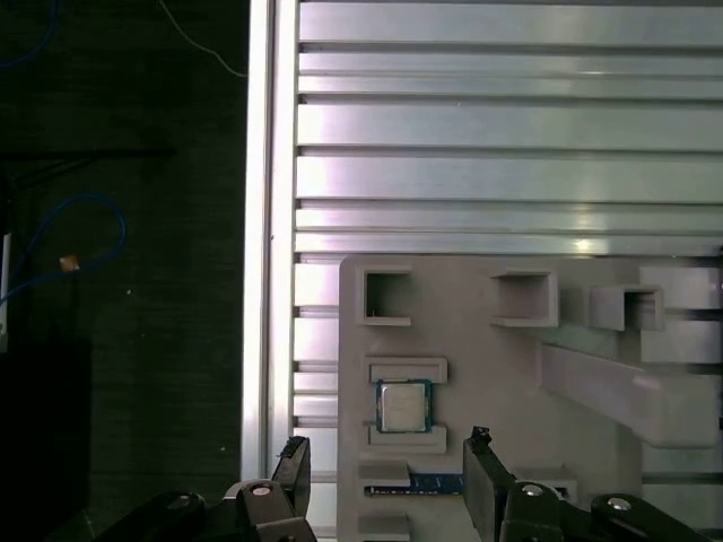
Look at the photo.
- What's the distance from my viewpoint to the grey moulded tray at (497, 374)? (Unit: cm) Digits only.
= 32.0
- What's the distance between the grey moulded tray at (497, 374) and the cpu at (403, 408)? (Unit: cm) Digits only.
= 7.3
- Compare the depth of point (147, 166) and point (615, 98); which is closer to the camera?
= point (615, 98)
- Let me know the depth of the cpu at (403, 408). (Unit: cm) Digits only.
= 30.6
- What's the as-the-crow-flies distance from point (147, 166) to point (615, 98)? (Unit: cm) Digits only.
= 117.6
